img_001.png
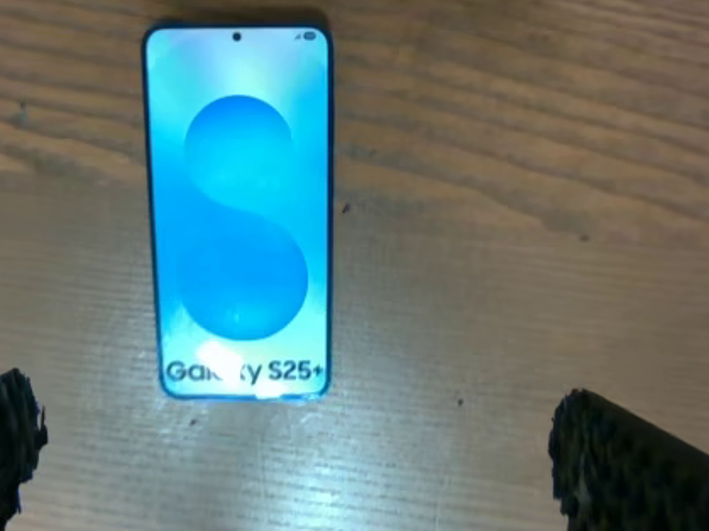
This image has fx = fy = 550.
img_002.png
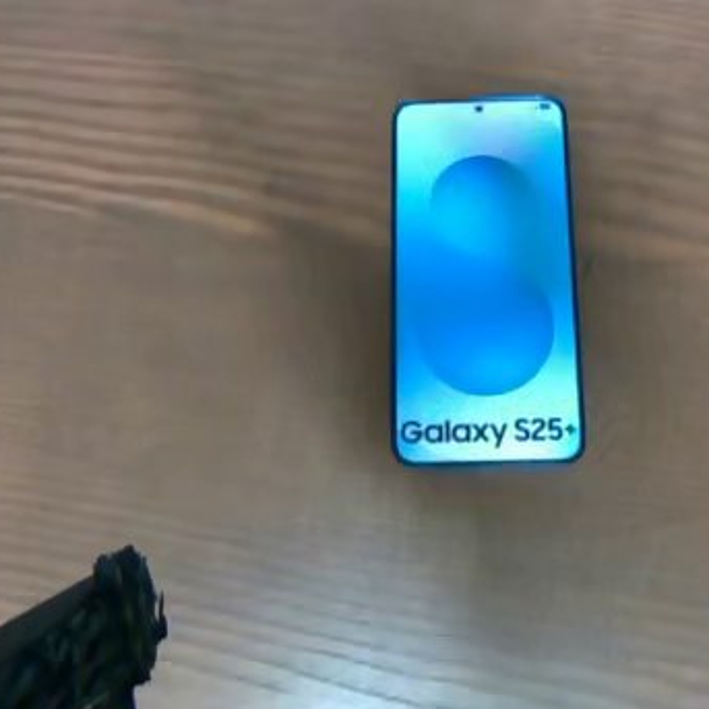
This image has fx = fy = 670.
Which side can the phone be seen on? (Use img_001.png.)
left
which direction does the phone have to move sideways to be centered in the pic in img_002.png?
left
